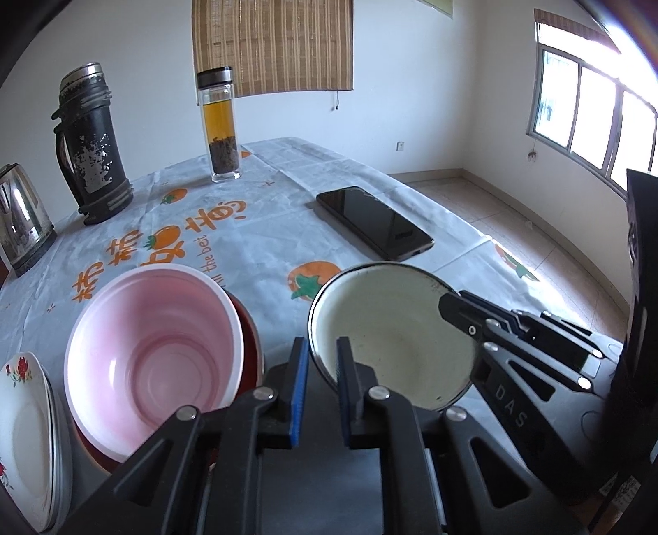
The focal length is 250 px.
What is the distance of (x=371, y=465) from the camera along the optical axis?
120 mm

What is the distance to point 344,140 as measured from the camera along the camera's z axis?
1.860 meters

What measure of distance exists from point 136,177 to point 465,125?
3367 millimetres

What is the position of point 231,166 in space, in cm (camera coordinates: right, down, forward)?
(-16.6, -21.4, 41.1)

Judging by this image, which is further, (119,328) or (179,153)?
(179,153)

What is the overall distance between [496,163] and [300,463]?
131.67 inches

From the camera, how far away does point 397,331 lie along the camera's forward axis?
6.43 inches

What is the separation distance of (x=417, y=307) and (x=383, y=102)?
2.282 meters

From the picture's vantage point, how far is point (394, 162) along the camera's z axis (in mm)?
2218

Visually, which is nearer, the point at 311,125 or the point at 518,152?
the point at 311,125

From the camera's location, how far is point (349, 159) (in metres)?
0.490

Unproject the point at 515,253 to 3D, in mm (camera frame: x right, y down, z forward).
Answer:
(1595, -232, 1613)

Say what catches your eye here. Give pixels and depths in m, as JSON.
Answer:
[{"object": "red-rimmed bowl", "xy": [246, 329], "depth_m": 0.120}, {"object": "pink bowl", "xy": [152, 350], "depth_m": 0.146}]

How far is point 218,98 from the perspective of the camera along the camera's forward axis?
1.043 feet

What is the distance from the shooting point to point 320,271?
241 millimetres

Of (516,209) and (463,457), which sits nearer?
(463,457)

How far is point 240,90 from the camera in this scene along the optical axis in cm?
127.5

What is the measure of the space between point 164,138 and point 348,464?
1844mm
